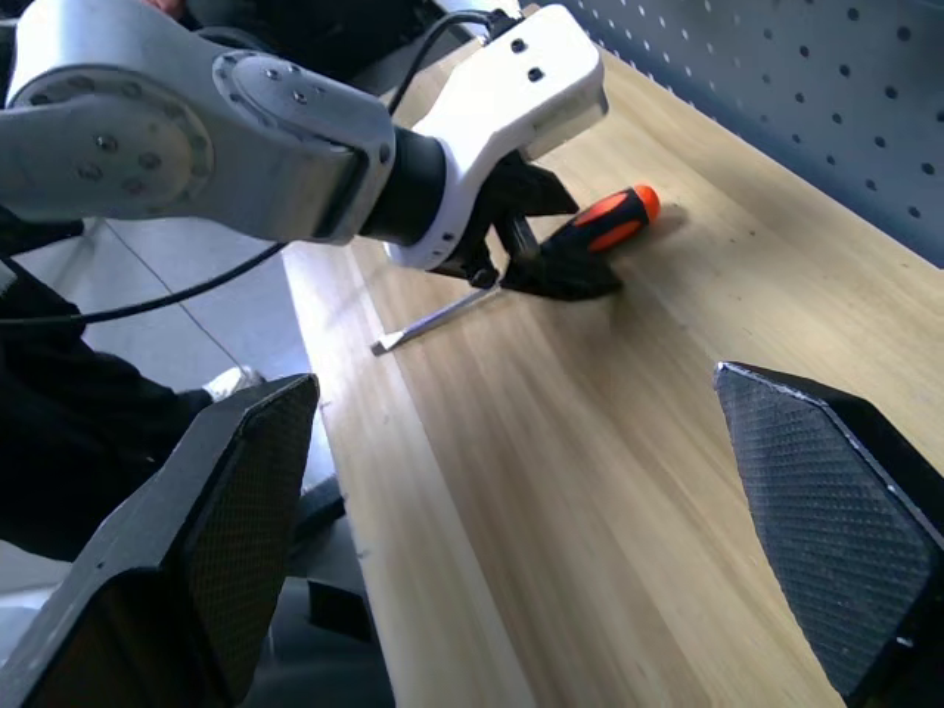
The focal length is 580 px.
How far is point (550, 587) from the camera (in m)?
0.23
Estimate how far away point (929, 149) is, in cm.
24.2
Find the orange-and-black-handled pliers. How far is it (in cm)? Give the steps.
Position in the image: (617, 217)
Edges: (566, 250), (656, 193)
Size in pixels = sqrt((656 - 566)**2 + (250 - 193)**2) = 107 px
True size ~ 5.6 cm
Distance from the camera = focal length * true size / size in pixels = 580 * 5.6 / 107 = 30.4 cm
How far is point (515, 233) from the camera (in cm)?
27.9
